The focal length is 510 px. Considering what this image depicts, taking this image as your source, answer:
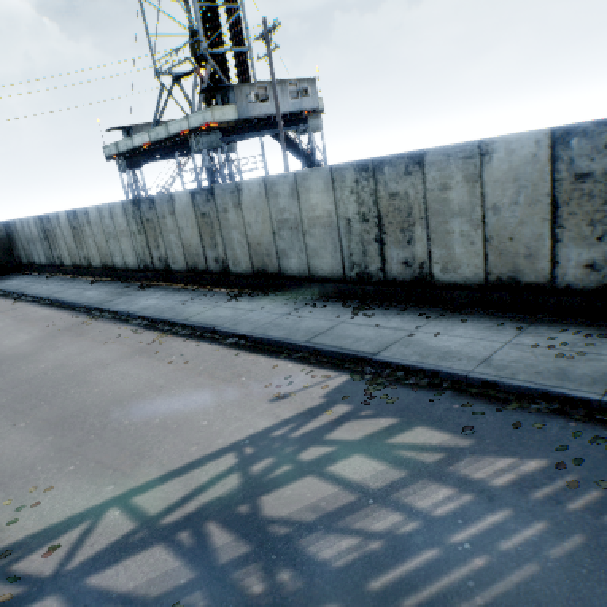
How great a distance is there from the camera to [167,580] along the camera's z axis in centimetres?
517

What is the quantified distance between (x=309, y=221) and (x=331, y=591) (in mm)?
10378

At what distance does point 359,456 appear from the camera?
7043mm

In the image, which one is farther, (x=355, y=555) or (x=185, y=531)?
(x=185, y=531)

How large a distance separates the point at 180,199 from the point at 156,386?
9.03 m

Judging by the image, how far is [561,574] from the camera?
4.84 metres

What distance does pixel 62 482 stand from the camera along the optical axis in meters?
7.29

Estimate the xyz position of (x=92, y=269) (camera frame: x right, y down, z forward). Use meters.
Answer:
(-10.55, -1.68, 24.38)

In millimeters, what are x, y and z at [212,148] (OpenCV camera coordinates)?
(-5468, -8913, 29881)

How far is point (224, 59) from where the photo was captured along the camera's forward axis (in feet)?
123

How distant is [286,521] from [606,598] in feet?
10.1

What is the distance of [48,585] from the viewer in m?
5.25

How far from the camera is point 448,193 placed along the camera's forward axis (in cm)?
1117

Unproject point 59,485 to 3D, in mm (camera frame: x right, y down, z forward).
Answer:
(-3761, 2803, 7217)

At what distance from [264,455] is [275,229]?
28.5ft

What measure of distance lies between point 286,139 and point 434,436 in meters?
36.9

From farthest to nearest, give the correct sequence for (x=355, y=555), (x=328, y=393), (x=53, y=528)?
(x=328, y=393) → (x=53, y=528) → (x=355, y=555)

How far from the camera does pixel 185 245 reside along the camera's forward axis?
18276mm

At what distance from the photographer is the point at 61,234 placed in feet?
84.7

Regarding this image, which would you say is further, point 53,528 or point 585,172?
point 585,172

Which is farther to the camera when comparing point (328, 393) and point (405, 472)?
point (328, 393)

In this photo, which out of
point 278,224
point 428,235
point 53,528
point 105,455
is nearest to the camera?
point 53,528

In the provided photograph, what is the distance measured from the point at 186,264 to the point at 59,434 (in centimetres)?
1045
